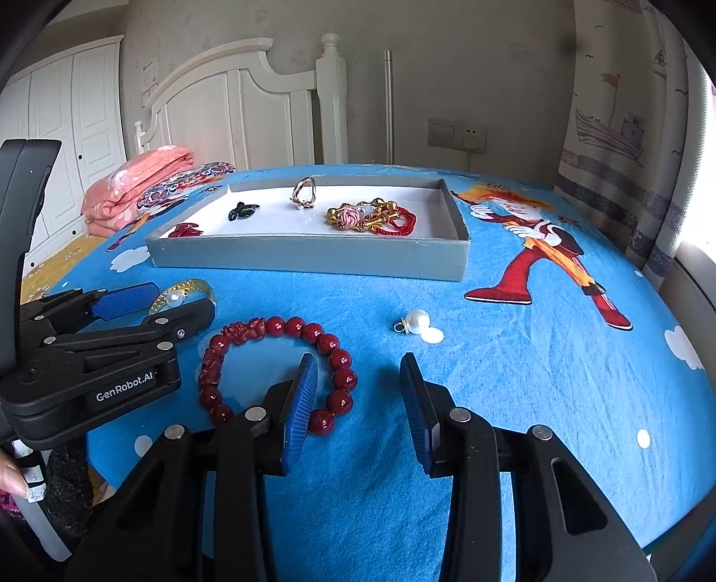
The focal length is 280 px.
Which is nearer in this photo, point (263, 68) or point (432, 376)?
point (432, 376)

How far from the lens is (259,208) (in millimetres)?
322

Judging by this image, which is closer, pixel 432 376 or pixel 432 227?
pixel 432 376

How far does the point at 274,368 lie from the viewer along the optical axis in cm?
13.7

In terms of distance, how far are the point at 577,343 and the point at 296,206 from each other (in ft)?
1.04

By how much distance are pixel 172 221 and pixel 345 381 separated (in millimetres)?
268

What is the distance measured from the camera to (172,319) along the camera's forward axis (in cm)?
12.0

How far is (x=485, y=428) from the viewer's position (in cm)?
6.9

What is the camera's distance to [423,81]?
0.62 meters

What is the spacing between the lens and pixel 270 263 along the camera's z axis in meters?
0.20

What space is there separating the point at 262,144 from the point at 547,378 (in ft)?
3.65

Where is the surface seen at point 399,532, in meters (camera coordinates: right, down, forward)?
(0.014, 0.085, 0.072)

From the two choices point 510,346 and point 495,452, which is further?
point 510,346

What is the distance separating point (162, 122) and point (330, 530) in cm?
180.9

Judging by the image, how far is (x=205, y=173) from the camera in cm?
72.0

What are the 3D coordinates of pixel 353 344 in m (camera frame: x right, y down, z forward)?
(-0.004, 0.026, 0.149)

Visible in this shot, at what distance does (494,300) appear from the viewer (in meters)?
0.17
